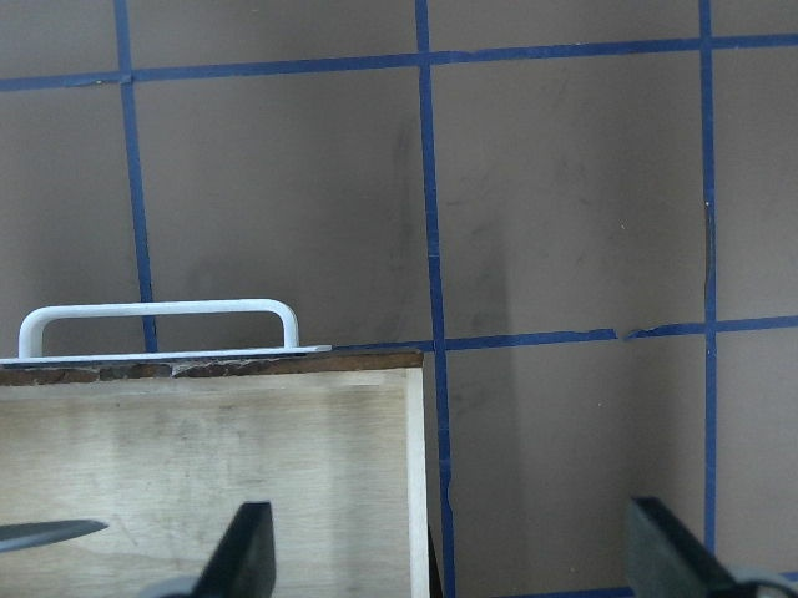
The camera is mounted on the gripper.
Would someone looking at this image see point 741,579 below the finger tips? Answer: Yes
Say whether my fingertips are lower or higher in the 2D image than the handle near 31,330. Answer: Lower
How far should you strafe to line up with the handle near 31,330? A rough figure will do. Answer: Left: 24 cm
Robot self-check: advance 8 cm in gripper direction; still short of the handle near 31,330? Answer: Yes
